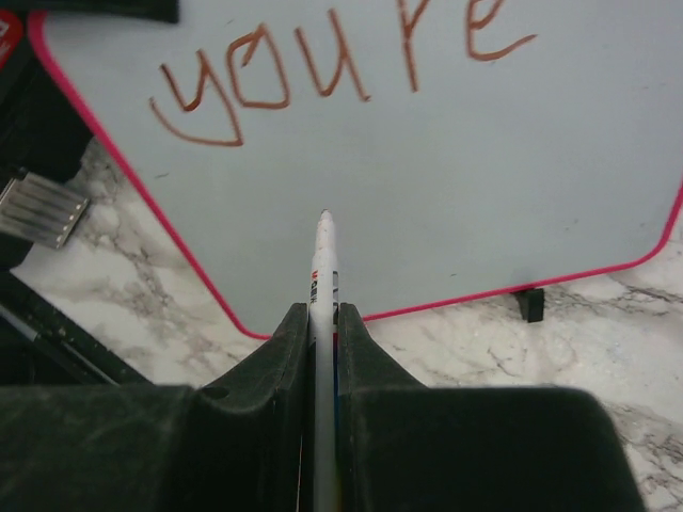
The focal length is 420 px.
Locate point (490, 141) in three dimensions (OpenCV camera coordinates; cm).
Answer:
(8.8, -7.1, 25.3)

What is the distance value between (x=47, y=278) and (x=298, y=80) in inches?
15.84

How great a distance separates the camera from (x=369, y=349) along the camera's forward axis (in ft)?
0.328

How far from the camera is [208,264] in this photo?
31.1cm

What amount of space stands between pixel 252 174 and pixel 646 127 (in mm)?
244

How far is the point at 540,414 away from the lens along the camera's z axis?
35mm

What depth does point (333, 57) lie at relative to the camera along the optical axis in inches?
8.32

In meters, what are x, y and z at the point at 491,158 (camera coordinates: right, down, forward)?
(0.092, -0.063, 0.262)

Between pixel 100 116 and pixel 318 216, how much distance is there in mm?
138

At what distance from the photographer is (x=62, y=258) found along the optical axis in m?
0.457

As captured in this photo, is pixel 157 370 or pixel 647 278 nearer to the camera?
pixel 647 278

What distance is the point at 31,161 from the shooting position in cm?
40.0

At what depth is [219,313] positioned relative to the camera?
1.355ft

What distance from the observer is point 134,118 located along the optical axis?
0.734ft

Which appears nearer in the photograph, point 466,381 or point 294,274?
point 294,274

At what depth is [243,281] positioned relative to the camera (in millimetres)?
326

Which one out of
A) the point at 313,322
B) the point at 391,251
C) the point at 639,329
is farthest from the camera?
the point at 639,329

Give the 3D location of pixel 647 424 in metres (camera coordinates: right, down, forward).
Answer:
(0.241, 0.132, 0.329)

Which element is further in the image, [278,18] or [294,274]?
[294,274]

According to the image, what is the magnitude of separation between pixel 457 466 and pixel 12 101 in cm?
47.3

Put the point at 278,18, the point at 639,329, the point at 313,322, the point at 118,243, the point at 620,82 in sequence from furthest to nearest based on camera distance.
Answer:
1. the point at 118,243
2. the point at 639,329
3. the point at 620,82
4. the point at 278,18
5. the point at 313,322

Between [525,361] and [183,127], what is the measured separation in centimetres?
31.6

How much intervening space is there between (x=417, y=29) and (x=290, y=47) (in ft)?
0.208
